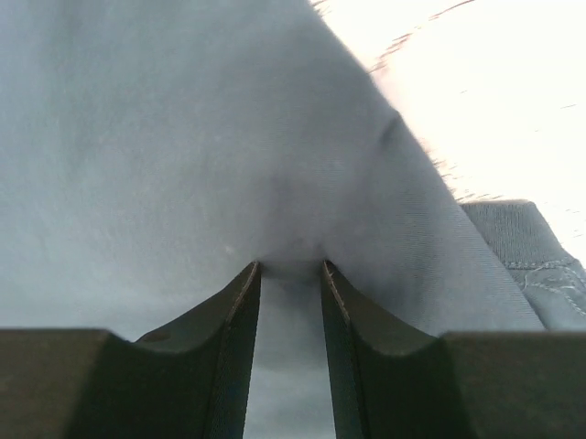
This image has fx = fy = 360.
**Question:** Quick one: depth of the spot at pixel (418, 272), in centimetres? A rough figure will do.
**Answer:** 15

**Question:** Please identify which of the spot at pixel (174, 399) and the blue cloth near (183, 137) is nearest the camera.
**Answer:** spot at pixel (174, 399)

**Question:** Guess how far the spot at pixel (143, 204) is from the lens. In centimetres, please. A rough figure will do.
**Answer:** 17

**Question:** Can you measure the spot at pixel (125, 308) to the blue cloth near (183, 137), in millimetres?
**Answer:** 95

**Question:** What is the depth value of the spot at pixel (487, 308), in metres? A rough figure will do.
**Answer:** 0.14

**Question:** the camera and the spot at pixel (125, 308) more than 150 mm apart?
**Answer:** Yep.

